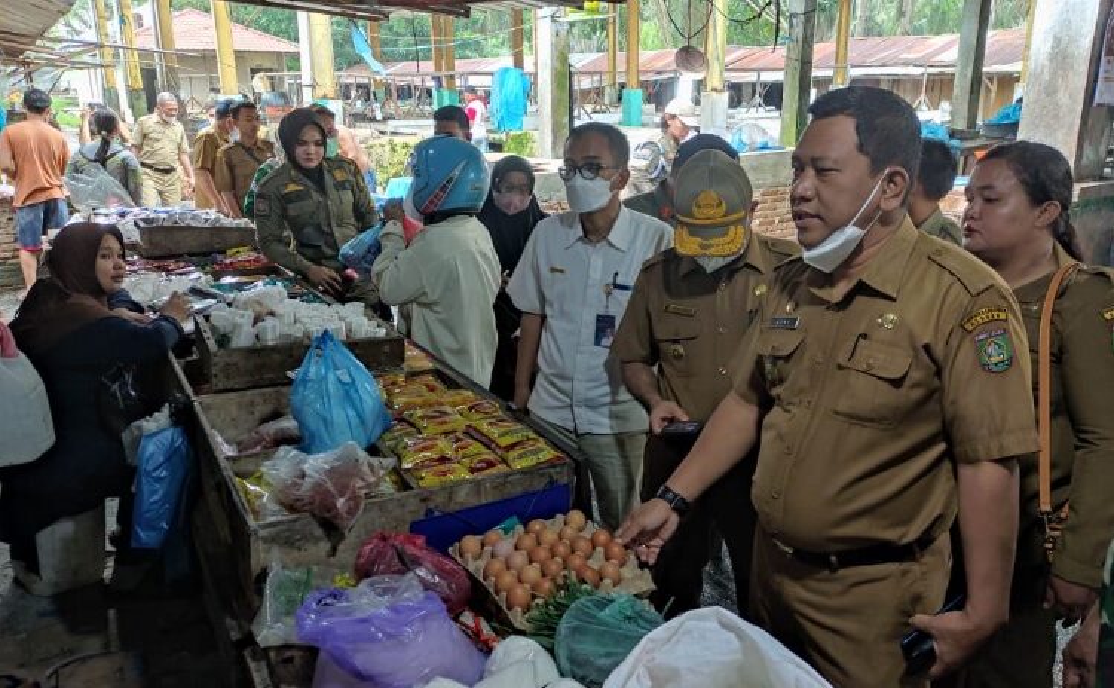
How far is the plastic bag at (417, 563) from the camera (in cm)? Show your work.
Edge pixels: (358, 552), (472, 593)
True span ≈ 33.3 cm
Span in the image = √((472 − 358)² + (593 − 552)²) = 121 px
Focal length ≈ 810 px
Depth = focal length × true span ÷ span in the image = 810 × 33.3 ÷ 121 = 222.9 cm
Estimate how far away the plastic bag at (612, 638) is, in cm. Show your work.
Edge pixels: (638, 598), (562, 674)
True span ≈ 24.9 cm
Span in the image = √((638 − 562)² + (674 − 598)²) = 107 px
Depth = focal length × true span ÷ span in the image = 810 × 24.9 ÷ 107 = 188.5 cm
